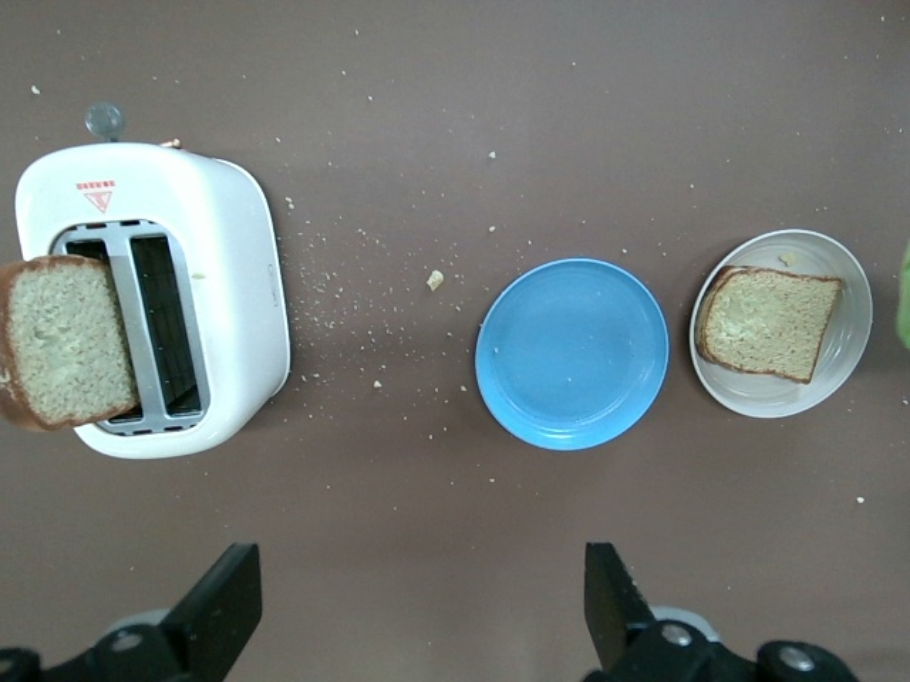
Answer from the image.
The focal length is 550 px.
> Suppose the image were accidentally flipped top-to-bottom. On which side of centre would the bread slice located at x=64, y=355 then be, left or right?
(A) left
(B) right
A
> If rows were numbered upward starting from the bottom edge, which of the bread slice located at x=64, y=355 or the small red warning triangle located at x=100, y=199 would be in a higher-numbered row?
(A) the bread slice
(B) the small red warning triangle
B
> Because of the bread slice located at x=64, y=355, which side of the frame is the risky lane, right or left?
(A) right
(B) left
B
